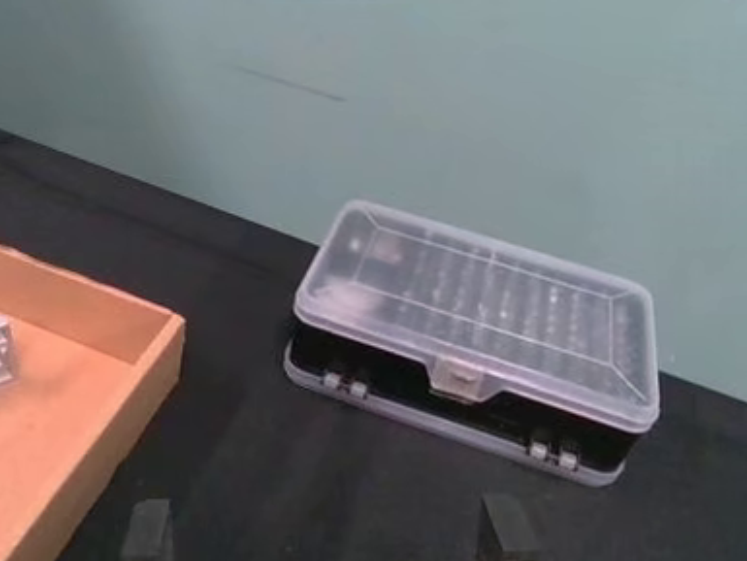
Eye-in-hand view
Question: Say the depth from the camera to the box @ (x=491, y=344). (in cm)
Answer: 32.4cm

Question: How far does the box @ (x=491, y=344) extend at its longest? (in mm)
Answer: 154mm

